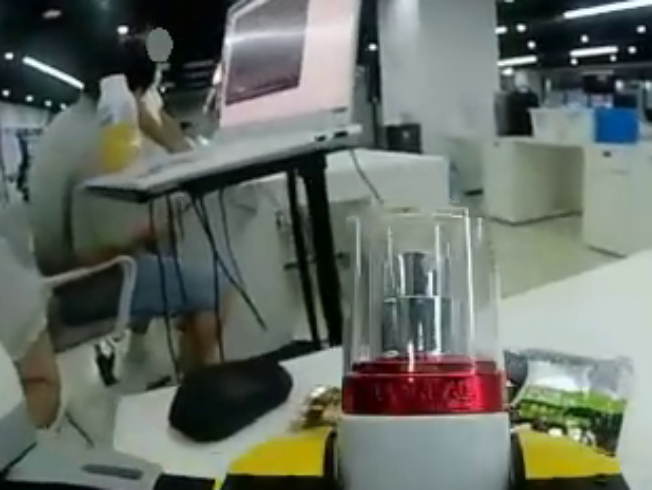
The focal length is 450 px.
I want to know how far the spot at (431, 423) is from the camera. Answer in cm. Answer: about 8.7 centimeters
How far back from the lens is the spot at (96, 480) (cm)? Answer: about 13.3 centimeters
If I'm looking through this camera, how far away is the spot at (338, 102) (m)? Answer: about 0.483 meters
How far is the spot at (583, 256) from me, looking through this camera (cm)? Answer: about 249.2 centimeters
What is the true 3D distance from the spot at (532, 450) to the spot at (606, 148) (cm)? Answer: about 285.0 centimeters
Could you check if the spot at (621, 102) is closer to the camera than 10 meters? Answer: yes
